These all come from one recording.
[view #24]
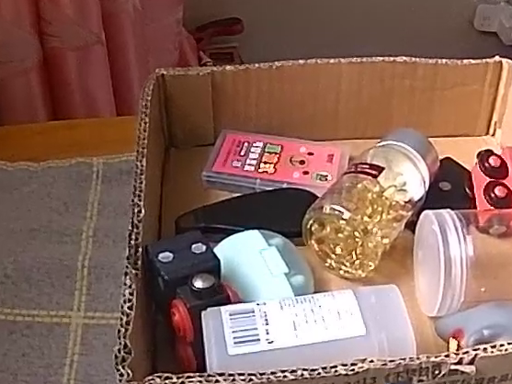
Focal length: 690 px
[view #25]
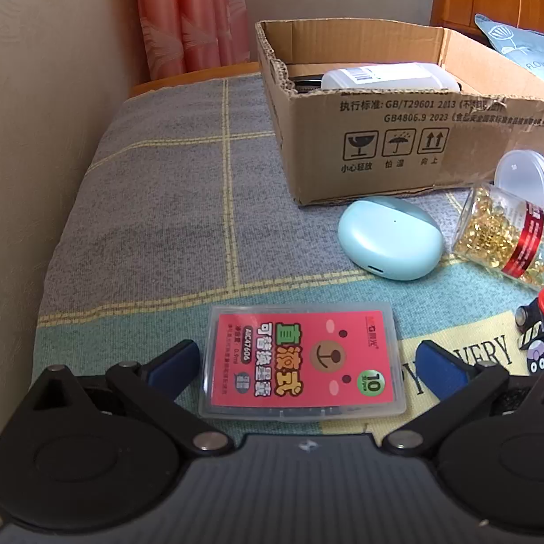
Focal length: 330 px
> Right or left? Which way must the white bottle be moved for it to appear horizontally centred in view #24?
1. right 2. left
2.
